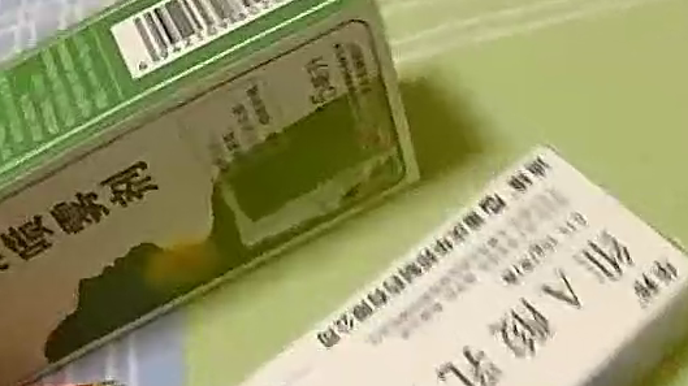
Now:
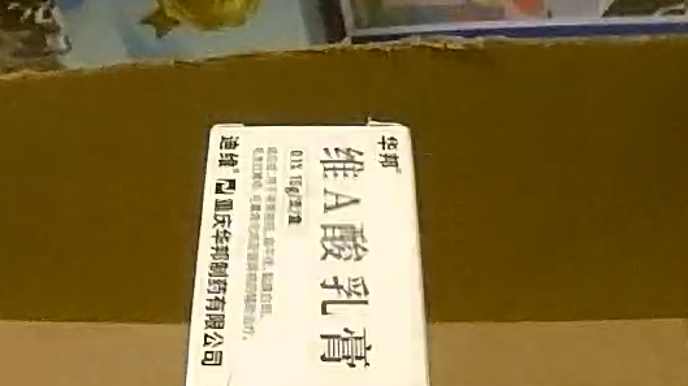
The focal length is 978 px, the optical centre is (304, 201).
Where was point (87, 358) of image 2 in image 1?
out of view
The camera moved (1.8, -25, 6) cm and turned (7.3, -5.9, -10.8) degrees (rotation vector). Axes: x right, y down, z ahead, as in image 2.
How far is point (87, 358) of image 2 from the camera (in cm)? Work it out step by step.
In image 1: out of view, so can't triangulate
Depth: about 37.3 cm
